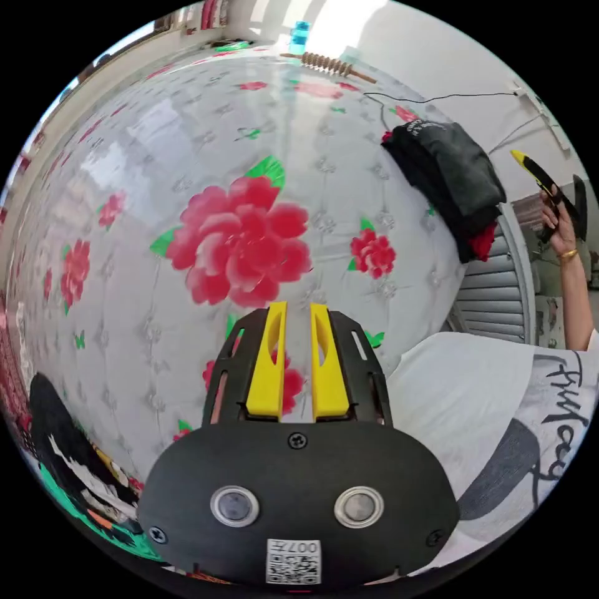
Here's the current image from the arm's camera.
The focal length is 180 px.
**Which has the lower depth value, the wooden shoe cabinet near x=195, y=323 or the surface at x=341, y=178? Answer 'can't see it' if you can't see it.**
can't see it

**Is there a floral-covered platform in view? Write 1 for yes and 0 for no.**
1

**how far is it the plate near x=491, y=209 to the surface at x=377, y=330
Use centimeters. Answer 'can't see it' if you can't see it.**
can't see it

